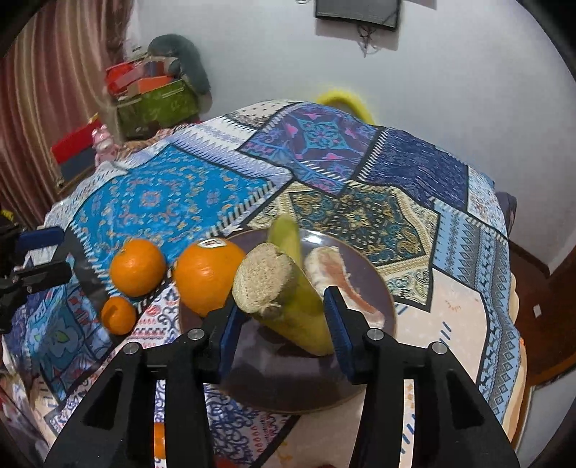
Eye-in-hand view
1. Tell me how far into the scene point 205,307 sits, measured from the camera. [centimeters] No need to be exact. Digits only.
15
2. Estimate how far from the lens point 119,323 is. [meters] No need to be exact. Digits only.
0.15
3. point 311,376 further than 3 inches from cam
Yes
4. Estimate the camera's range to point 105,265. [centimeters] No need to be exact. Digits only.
21
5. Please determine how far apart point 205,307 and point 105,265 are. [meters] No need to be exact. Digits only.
0.18
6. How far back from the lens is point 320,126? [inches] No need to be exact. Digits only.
16
